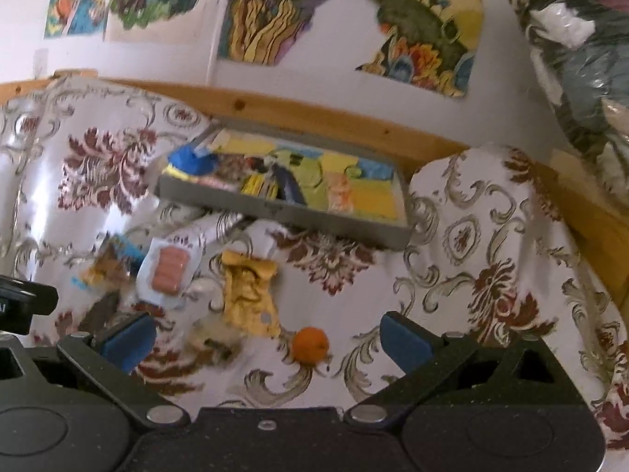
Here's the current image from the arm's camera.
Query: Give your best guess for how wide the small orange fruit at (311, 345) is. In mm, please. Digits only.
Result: 36
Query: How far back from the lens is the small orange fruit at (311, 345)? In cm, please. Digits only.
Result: 31.1
